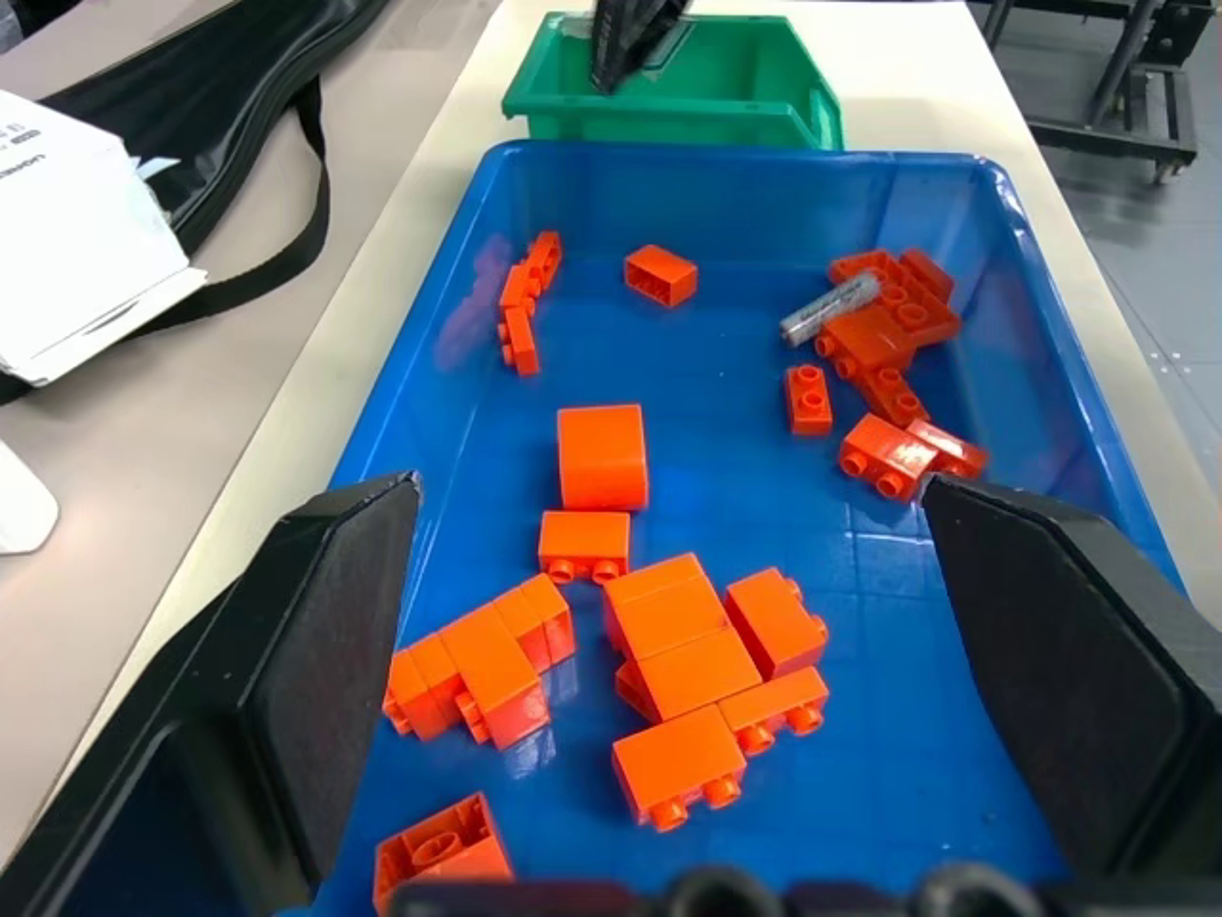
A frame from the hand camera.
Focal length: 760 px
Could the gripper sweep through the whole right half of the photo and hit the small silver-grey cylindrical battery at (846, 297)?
yes
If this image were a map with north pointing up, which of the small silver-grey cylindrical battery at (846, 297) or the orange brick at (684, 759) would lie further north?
the small silver-grey cylindrical battery
